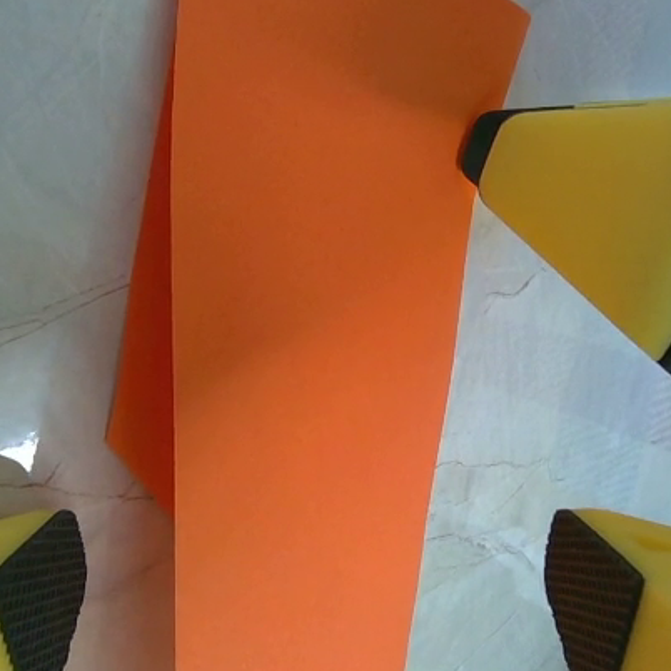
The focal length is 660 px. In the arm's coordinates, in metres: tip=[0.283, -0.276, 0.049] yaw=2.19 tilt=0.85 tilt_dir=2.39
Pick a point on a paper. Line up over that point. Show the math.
Paper: pixel (317, 595)
Where the gripper would land: (184, 469)
Error right in the picture ≈ 0.033 m
Error up in the picture ≈ -0.050 m
Picture right, in the arm's axes = (cos(yaw), sin(yaw)) = (cos(2.19), sin(2.19)) = (-0.580, 0.814)
Picture up, in the arm's axes = (-sin(yaw), cos(yaw)) = (-0.814, -0.580)
Move = error right * picture right + error up * picture up = 0.033 * (-0.580, 0.814) + (-0.050) * (-0.814, -0.580) = (0.022, 0.056) m
Target = tip + move = (0.283, -0.276) + (0.022, 0.056) = (0.305, -0.220) m
Length of the move = sqrt(0.022^2 + 0.056^2) = 0.060 m
Lined up already (within 0.02 m)? 0.060 >= 0.02, so no
